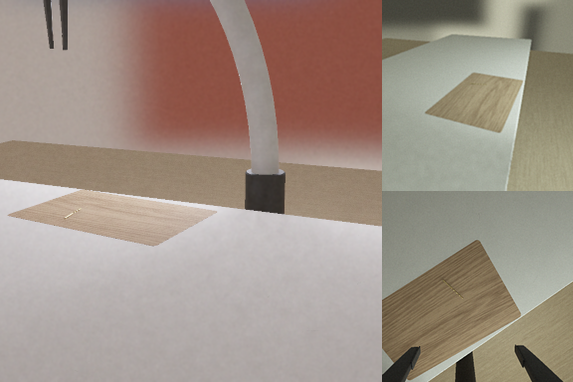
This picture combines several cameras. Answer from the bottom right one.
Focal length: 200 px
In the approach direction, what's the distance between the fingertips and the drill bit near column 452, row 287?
roughly 29.2 centimetres

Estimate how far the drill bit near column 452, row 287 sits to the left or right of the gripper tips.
3.4 centimetres to the left

